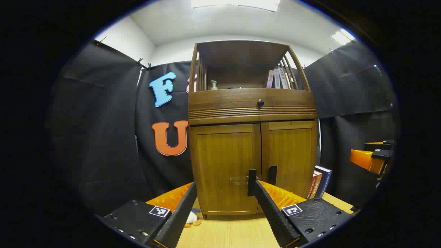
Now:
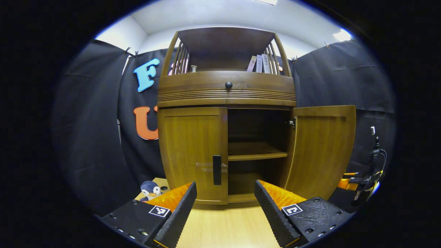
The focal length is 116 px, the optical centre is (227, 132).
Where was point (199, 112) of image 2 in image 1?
[233, 129]
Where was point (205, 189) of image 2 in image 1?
[236, 201]
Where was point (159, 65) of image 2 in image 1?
[176, 80]
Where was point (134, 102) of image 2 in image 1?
[151, 118]
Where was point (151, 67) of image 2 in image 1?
[168, 81]
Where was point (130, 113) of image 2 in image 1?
[148, 128]
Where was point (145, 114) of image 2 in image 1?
[164, 130]
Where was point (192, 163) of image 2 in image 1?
[226, 178]
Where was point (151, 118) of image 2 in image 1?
[170, 134]
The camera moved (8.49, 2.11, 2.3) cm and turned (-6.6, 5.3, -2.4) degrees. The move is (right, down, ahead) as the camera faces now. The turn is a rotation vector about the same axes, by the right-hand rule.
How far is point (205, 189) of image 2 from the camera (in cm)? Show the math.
Same point in image 1: (236, 201)
Lens distortion: too large to triangulate
Depth ≈ 45.5 cm
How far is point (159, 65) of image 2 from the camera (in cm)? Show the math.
Same point in image 1: (176, 80)
Lens distortion: too large to triangulate
Depth ≈ 70.6 cm
